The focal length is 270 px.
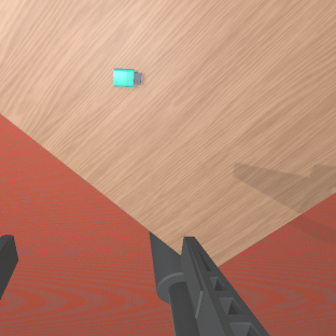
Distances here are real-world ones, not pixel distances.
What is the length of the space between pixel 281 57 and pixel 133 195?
265mm

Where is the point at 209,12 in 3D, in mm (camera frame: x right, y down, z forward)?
(43, -174, 320)

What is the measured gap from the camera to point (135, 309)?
6.505 feet

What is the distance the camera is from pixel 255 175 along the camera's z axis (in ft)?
1.42

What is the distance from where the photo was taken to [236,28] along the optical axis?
332 millimetres

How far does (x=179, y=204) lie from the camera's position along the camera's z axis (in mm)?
437

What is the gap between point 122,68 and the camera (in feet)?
1.08

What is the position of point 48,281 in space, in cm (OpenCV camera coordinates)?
(-82.1, 78.4, 174.2)

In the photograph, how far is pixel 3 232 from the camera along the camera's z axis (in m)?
1.50

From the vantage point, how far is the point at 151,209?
1.423ft

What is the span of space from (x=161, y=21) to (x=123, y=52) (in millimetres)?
54

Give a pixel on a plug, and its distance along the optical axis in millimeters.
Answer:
(126, 77), 328 millimeters

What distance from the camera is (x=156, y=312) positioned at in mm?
2022
